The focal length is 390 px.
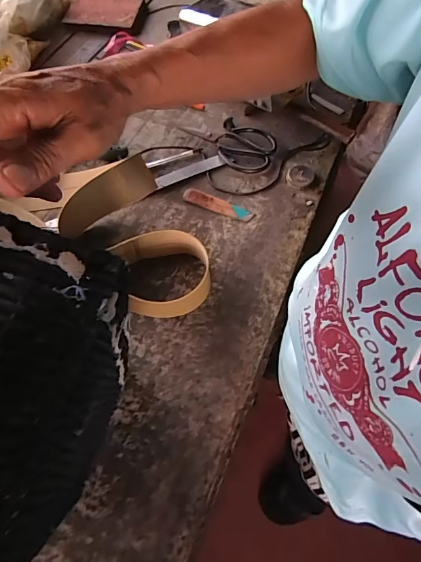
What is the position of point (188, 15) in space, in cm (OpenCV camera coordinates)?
(-4.4, -53.1, 69.4)

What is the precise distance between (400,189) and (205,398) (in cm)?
40.2

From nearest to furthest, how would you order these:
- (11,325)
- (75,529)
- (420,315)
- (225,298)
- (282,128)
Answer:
(11,325) → (420,315) → (75,529) → (225,298) → (282,128)

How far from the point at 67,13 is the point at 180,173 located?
62.1 cm

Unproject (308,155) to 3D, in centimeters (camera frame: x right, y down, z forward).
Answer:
(19.3, -25.1, 73.4)

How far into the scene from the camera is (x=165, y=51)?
26.1 cm

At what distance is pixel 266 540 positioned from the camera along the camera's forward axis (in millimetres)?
1214

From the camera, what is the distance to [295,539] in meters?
1.229

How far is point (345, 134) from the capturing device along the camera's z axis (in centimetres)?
71.4

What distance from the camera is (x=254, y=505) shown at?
124.9cm

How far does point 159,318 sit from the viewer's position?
24.57 inches

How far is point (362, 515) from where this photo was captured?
0.527m

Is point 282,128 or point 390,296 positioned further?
point 282,128

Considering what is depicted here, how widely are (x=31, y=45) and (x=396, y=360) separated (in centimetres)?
104.3

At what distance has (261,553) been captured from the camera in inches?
47.13

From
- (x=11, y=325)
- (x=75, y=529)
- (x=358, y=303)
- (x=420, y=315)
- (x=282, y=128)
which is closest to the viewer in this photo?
(x=11, y=325)

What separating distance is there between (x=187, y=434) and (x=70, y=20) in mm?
993

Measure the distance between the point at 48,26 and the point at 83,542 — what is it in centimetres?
104.9

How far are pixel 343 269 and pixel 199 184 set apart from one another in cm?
43.3

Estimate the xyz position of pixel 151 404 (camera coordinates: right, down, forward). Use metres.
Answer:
(-0.081, 0.158, 0.586)

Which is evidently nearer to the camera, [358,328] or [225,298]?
[358,328]

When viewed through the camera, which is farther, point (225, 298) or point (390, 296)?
point (225, 298)

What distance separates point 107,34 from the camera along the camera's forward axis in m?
0.906
